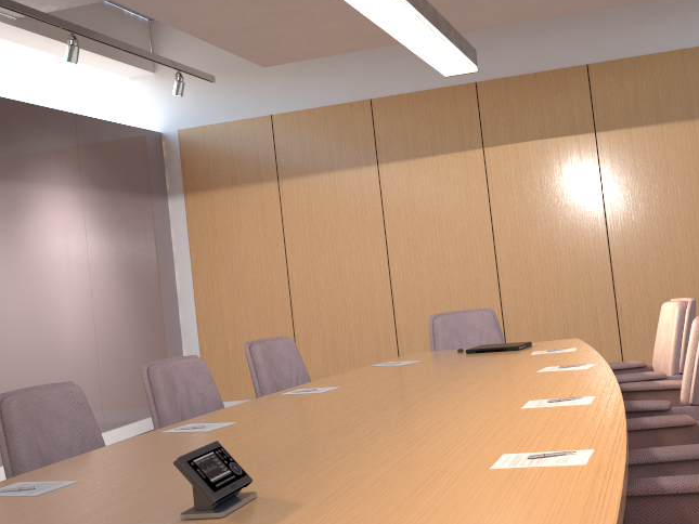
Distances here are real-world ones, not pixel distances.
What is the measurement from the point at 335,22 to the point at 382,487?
16.9ft

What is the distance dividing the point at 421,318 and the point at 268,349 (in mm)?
4060

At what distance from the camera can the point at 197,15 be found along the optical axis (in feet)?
21.0

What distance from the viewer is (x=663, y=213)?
8.75m

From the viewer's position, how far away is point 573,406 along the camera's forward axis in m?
3.10

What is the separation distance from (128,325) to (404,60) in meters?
3.74

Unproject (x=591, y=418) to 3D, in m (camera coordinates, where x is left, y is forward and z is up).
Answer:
(-0.72, 2.83, -0.47)

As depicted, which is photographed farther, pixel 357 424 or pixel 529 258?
pixel 529 258

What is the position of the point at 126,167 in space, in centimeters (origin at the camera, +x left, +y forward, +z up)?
(221, 968, 94)

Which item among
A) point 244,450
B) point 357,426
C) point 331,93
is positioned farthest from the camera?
point 331,93

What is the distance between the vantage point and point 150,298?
9.85 metres

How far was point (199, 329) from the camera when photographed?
10295 millimetres

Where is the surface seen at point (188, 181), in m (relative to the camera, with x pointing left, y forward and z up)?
(1.71, 10.31, 0.86)

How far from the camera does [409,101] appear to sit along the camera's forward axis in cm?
952

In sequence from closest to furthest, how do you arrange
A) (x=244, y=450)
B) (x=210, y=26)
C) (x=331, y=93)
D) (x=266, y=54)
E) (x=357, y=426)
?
1. (x=244, y=450)
2. (x=357, y=426)
3. (x=210, y=26)
4. (x=266, y=54)
5. (x=331, y=93)

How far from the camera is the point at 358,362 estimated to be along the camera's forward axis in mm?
9729

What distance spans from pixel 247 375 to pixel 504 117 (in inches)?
147

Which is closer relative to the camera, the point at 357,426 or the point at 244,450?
the point at 244,450

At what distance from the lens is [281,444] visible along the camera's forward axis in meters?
3.05

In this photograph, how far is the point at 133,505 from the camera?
2.40 metres

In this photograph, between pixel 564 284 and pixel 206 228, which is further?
pixel 206 228

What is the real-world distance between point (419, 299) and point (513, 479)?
7.36 meters

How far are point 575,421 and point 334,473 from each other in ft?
2.56
